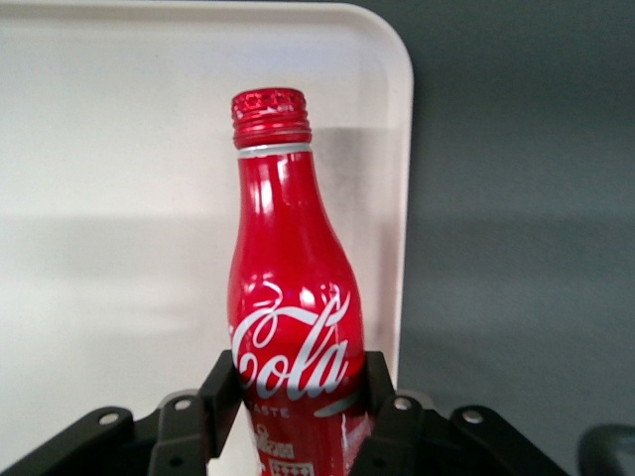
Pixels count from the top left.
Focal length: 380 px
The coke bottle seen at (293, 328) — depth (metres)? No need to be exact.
approximately 0.12 m
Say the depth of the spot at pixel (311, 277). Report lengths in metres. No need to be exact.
approximately 0.12 m
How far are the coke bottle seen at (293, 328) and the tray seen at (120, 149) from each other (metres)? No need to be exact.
approximately 0.14 m
